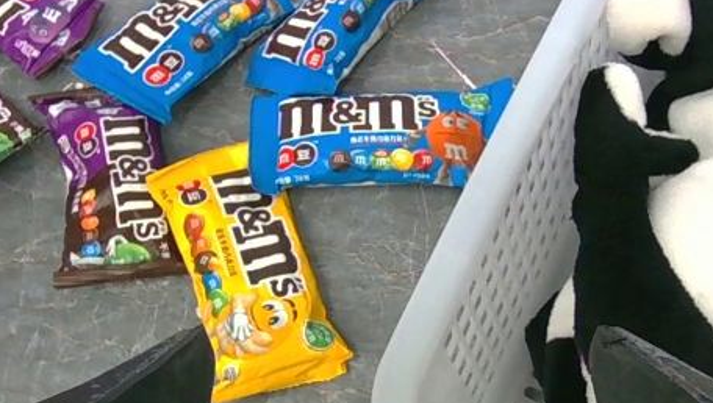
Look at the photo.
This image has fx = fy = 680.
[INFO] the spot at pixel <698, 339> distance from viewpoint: 19.8 cm.
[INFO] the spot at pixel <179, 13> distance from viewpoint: 37.7 cm.
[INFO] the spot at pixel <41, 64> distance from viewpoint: 39.6 cm.
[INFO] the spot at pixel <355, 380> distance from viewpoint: 30.7 cm.
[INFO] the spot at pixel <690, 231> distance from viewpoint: 22.2 cm.
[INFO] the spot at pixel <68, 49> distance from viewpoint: 40.2 cm.
